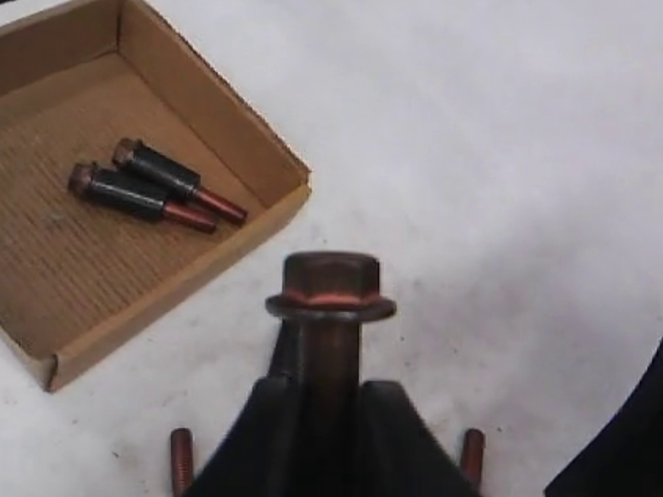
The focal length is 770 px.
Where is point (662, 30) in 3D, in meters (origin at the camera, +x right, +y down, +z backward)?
(0.274, -0.181, -0.643)

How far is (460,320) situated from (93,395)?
0.642 ft

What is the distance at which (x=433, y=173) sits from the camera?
0.476 meters

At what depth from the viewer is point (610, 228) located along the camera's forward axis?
1.650 ft

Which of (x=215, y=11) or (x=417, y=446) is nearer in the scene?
(x=417, y=446)

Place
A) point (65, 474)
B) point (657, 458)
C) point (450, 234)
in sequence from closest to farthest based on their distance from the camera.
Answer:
point (657, 458) → point (65, 474) → point (450, 234)

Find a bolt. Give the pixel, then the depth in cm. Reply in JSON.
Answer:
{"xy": [331, 325], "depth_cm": 11.1}

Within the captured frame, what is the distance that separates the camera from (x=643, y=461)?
255mm

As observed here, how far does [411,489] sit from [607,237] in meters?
0.445

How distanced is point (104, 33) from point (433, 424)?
272 mm

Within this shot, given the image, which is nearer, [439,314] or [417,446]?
[417,446]

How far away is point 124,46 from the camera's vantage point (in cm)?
43.3

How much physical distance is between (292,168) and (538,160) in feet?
0.644

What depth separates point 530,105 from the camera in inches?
21.22

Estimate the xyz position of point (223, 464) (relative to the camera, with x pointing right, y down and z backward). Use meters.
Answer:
(-0.012, 0.025, -0.089)

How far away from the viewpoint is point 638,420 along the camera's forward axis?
0.252 meters

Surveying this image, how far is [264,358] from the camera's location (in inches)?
14.80

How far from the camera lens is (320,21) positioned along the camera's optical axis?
511mm
